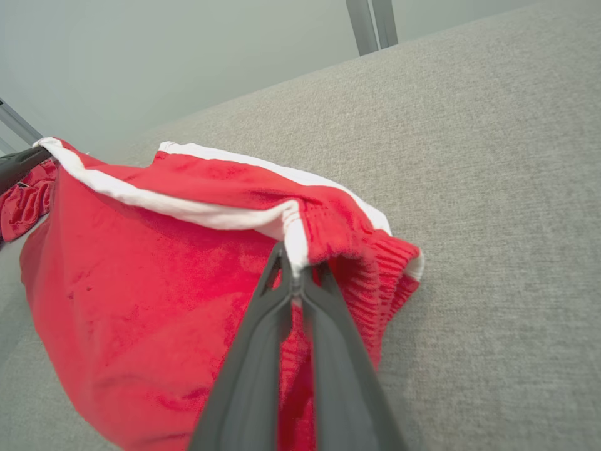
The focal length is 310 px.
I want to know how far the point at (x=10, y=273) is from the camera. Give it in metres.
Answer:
0.326 metres or so.
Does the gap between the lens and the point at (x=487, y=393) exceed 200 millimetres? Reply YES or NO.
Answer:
NO
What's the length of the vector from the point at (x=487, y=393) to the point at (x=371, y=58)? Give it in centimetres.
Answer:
Close to 31.3 centimetres.
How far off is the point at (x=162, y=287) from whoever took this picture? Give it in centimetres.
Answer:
That's 17.3 centimetres.
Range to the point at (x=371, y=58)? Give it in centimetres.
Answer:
32.1 centimetres from the camera.
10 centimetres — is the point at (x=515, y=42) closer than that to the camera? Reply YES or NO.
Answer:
NO
